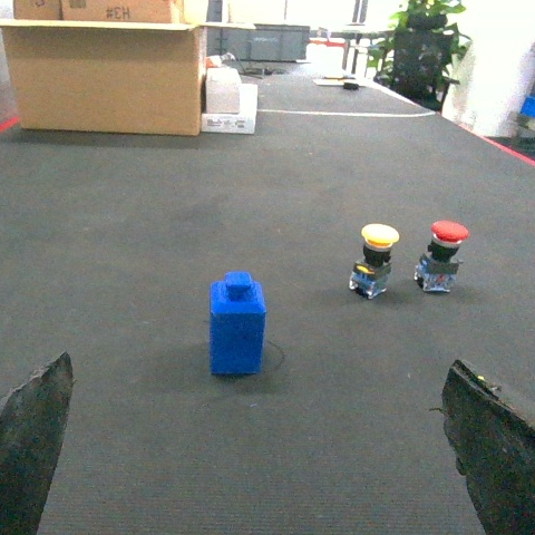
[INFO] the blue bin @ (236, 295) grip opening: 45 millimetres
